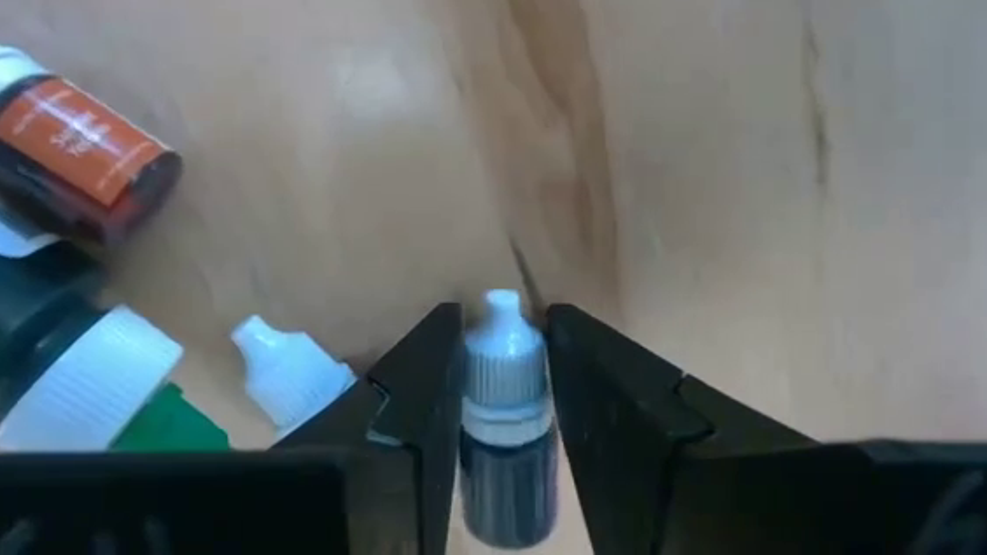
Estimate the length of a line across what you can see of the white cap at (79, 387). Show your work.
True size ≈ 1.4 cm
Opposite edges: (53, 364), (124, 427)
Size in the image = sqrt((124 - 53)^2 + (427 - 364)^2) = 95 px
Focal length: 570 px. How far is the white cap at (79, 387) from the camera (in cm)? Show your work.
Depth = focal length * true size / size in the image = 570 * 1.4 / 95 = 8.4 cm
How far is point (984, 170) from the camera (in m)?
0.098
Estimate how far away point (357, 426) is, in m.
0.062
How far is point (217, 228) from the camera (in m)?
0.107
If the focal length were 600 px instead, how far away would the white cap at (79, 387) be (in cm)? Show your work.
Depth = focal length * true size / size in the image = 600 * 1.4 / 95 = 8.8 cm
